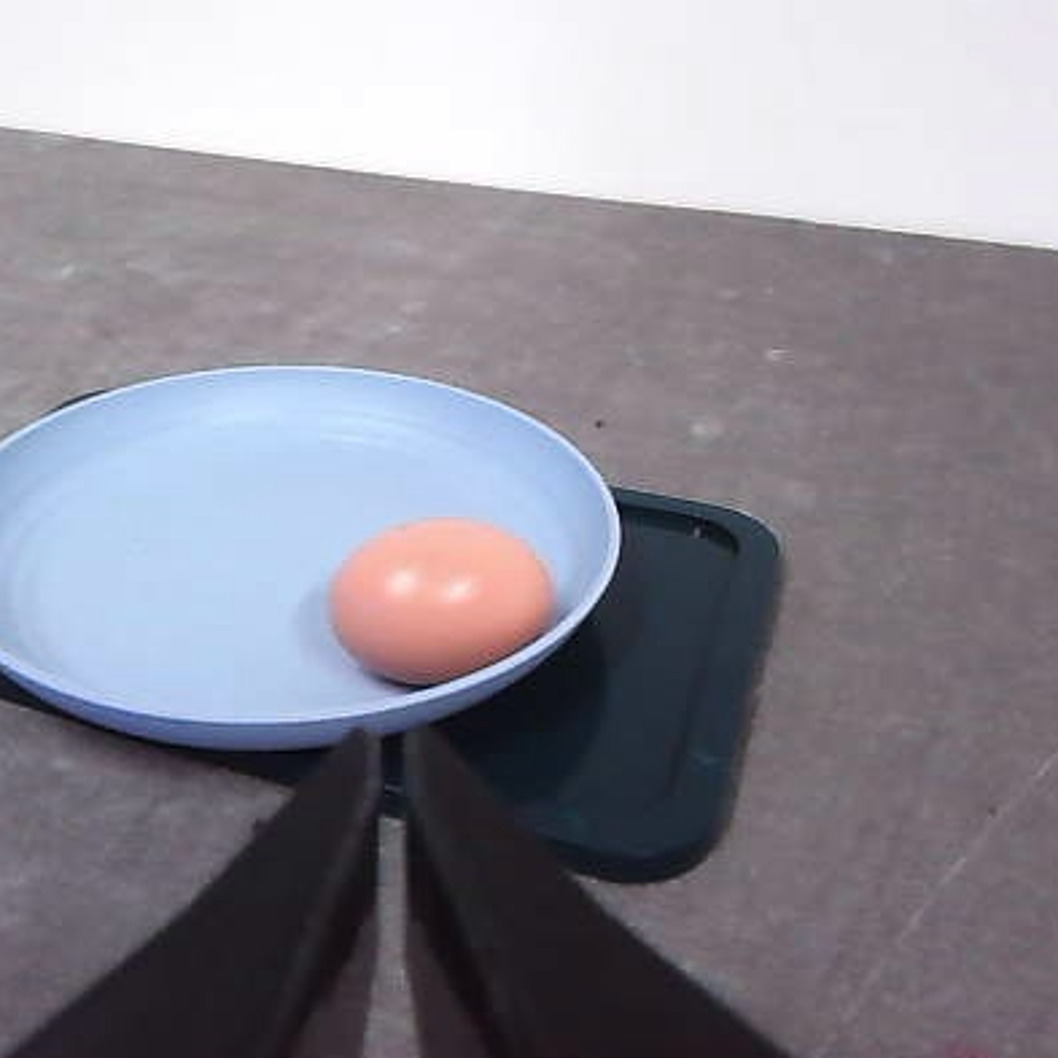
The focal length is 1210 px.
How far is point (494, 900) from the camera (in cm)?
8.6
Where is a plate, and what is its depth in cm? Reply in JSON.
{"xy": [138, 553], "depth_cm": 37.7}
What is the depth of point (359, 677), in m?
0.33
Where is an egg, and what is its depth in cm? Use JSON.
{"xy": [437, 596], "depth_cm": 30.8}
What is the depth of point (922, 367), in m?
0.52
